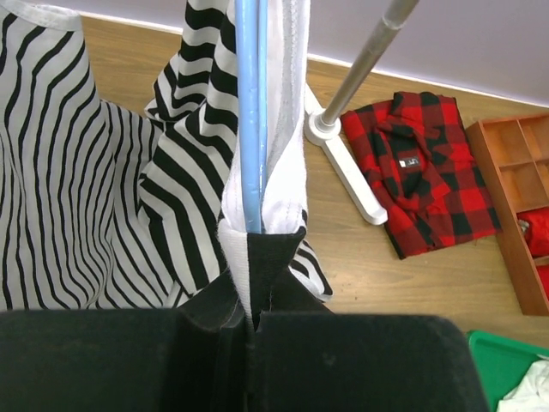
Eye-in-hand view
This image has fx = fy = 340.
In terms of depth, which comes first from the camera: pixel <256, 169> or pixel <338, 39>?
pixel <256, 169>

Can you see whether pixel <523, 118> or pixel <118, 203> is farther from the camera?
pixel <523, 118>

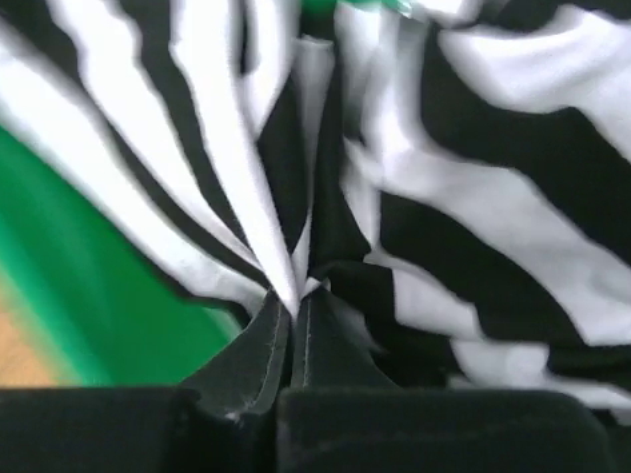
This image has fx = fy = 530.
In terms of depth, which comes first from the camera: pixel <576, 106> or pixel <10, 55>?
pixel <576, 106>

